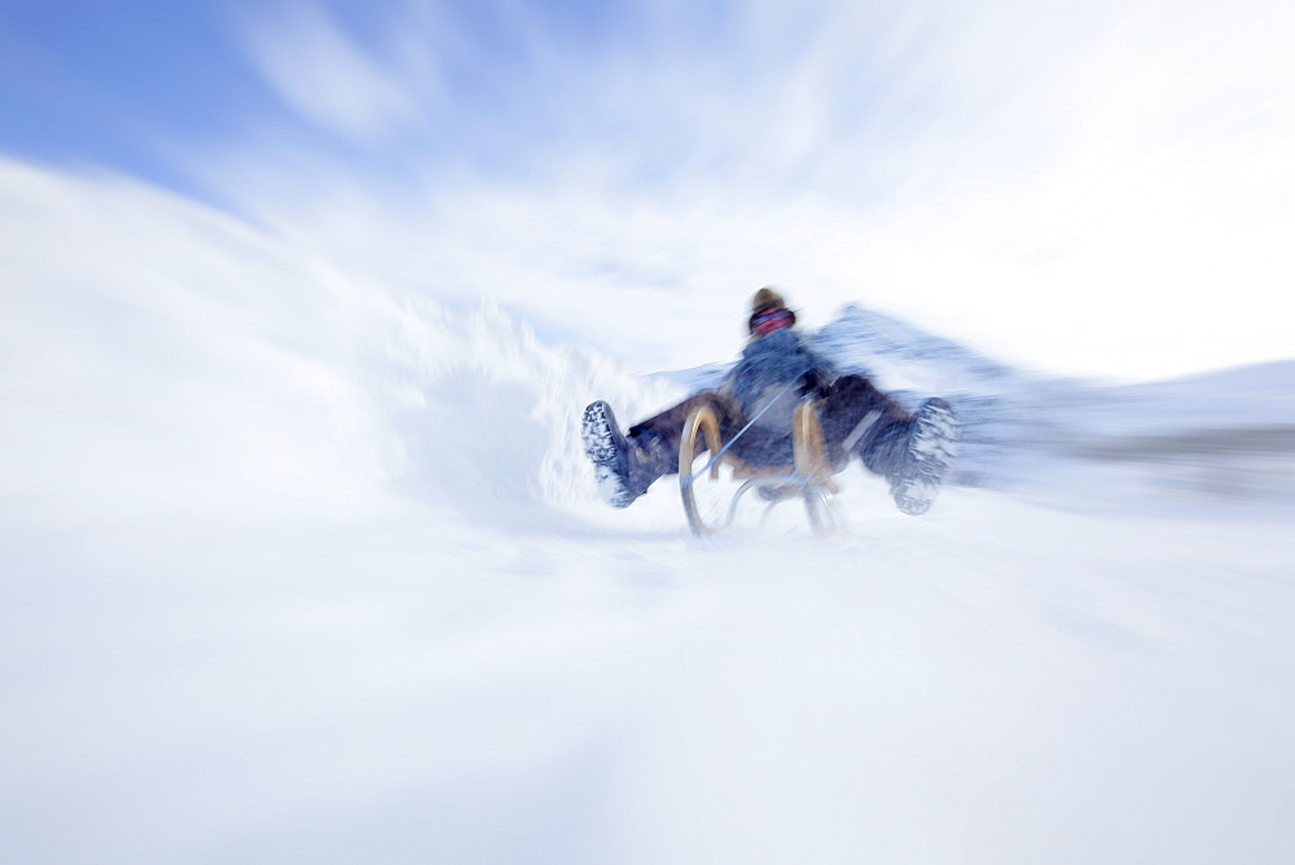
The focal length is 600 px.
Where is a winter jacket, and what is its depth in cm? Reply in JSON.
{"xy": [776, 381], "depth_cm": 172.8}
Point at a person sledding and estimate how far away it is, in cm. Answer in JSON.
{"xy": [771, 420], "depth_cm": 174.1}
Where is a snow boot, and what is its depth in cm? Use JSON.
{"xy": [926, 457], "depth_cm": 154.7}
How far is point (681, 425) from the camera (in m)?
1.78
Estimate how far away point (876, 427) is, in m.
1.68
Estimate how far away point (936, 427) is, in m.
1.56
